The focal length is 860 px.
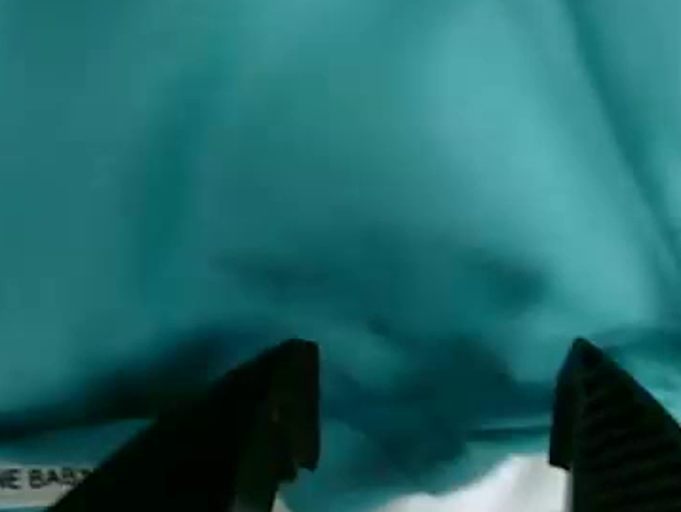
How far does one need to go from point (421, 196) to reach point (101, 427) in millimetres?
75

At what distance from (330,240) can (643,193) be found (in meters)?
0.051

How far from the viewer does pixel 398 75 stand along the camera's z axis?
0.129m

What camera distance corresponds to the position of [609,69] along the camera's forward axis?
12.9 cm

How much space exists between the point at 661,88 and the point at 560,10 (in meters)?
0.019

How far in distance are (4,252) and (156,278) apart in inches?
1.00

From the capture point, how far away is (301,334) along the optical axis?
5.92 inches

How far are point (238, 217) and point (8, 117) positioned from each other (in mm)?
40

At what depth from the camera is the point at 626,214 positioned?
0.137 m

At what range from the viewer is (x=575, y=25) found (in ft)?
0.421

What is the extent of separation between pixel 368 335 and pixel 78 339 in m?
0.050

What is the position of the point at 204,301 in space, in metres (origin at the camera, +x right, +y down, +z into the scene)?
(-0.023, 0.008, 0.149)

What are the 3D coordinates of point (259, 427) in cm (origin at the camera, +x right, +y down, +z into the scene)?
(-1.1, 2.2, 11.3)

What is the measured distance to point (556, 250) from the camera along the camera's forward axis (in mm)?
136

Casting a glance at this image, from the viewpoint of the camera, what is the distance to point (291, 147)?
0.135 m

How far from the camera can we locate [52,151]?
139 mm

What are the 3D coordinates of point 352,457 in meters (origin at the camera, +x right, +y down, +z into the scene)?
(0.002, 0.036, 0.155)

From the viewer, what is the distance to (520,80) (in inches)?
5.09
